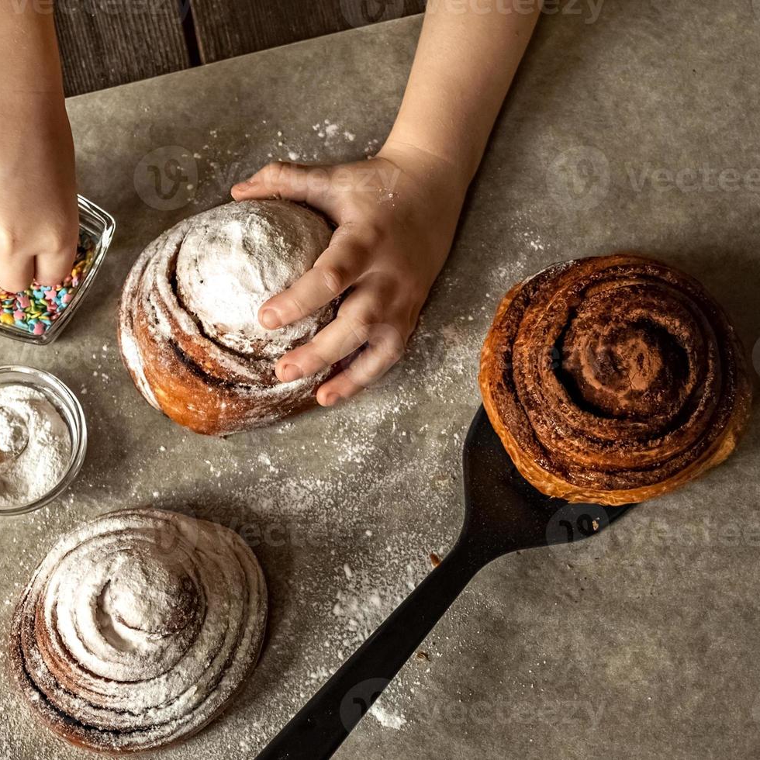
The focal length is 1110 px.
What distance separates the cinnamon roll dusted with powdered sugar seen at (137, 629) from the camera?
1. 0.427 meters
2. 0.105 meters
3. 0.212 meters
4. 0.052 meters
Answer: 1
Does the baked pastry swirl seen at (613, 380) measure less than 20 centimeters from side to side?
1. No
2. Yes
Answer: 2
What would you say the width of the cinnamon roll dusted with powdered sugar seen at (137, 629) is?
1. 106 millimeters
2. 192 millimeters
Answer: 1
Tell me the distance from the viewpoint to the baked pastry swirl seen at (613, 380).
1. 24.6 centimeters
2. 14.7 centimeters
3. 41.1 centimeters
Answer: 3
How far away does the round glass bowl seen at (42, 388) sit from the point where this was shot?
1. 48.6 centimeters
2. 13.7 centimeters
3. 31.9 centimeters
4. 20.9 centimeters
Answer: 1
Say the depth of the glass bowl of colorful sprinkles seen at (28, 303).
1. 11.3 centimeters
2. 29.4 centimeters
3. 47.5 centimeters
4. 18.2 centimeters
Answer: 3
